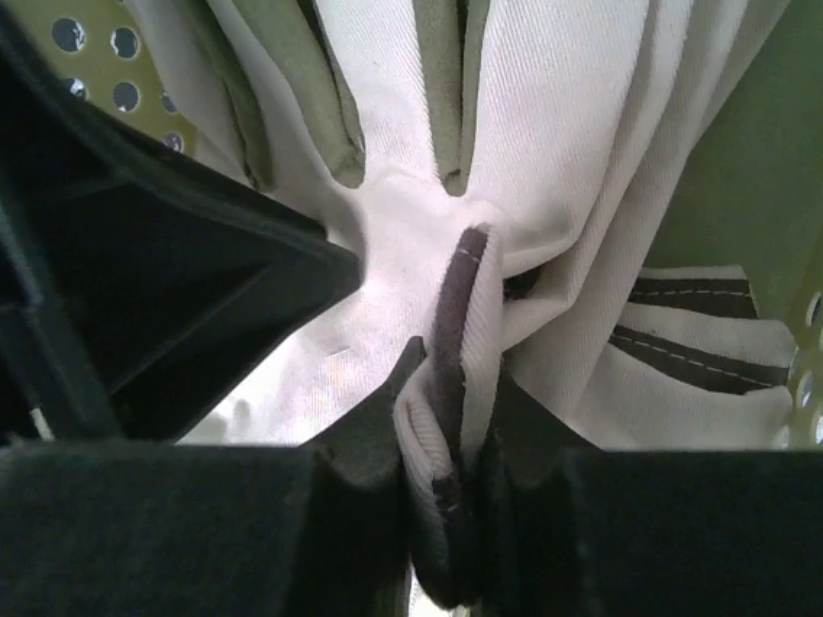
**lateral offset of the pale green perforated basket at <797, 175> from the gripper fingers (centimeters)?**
9.0 to the right

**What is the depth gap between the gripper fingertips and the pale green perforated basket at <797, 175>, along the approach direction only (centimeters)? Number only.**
3.5

